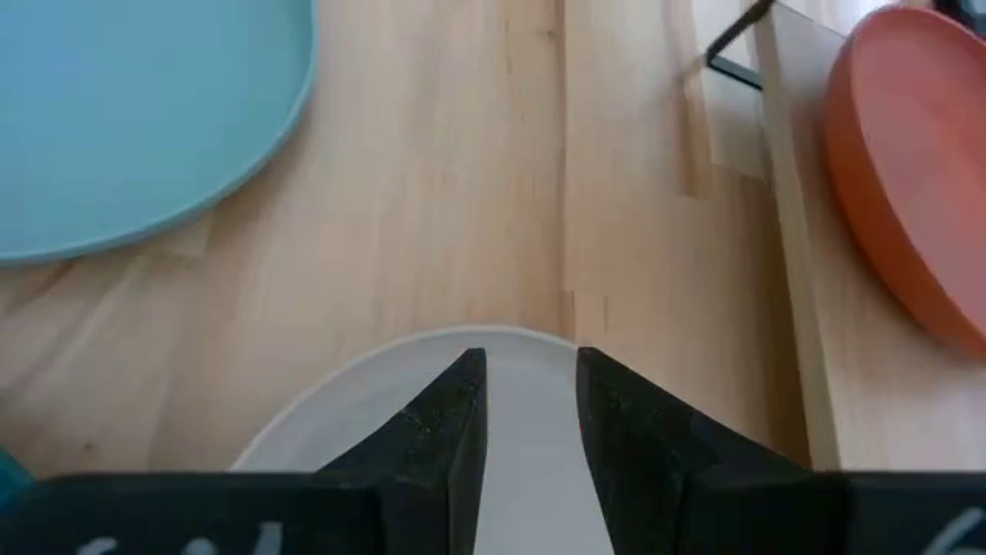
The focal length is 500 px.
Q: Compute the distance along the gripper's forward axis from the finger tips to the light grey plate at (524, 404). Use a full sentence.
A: Counting only the direction the gripper points, the light grey plate at (524, 404) is ahead of the jaw tips by 0.067 m.
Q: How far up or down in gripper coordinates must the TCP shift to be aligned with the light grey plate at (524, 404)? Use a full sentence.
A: The TCP, moving up or down in gripper coordinates to center on the light grey plate at (524, 404), needs to go 0.056 m down.
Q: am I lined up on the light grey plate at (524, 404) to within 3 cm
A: No.
